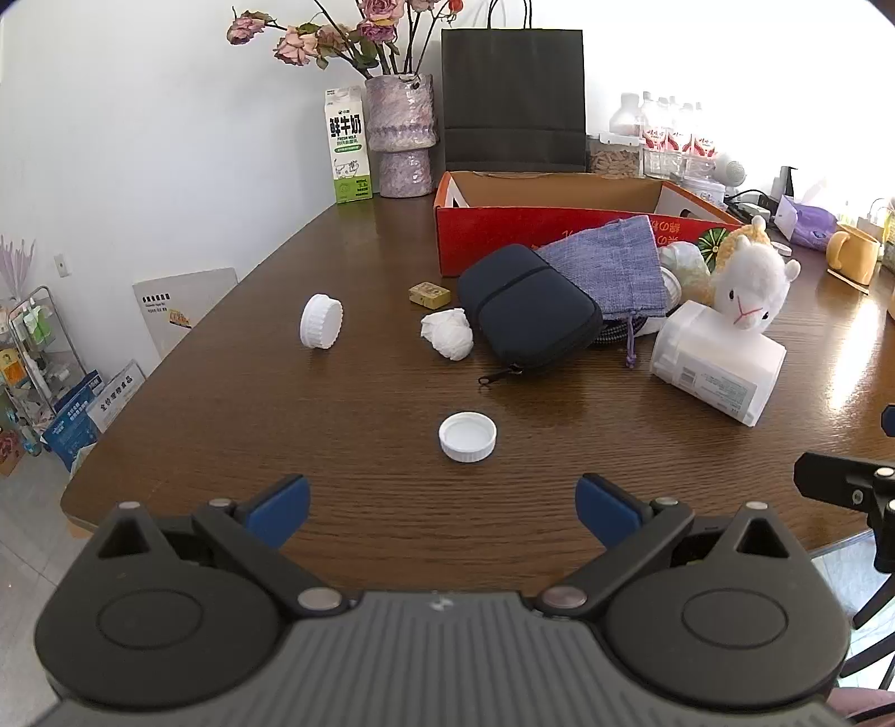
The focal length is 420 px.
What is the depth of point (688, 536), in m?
0.079
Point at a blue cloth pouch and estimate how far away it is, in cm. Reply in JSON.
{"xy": [609, 262], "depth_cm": 28.8}
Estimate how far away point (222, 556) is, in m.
0.071
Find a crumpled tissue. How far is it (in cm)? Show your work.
Position in the image: (447, 334)
Opposite edges: (427, 341), (471, 331)
Size in the image = √((471 - 427)² + (341 - 331)²) = 45 px
Physical size ≈ 3.1 cm
Depth = focal length × physical size / size in the image = 420 × 3.1 / 45 = 28.9 cm
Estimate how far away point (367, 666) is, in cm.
4.4
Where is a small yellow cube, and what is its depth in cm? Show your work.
Position in the image: (429, 294)
Opposite edges: (410, 287), (448, 304)
Size in the image = √((448 - 410)² + (304 - 287)²) = 42 px
Physical size ≈ 3.7 cm
Depth = focal length × physical size / size in the image = 420 × 3.7 / 42 = 37.0 cm
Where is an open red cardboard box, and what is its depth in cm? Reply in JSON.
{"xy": [503, 235], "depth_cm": 37.0}
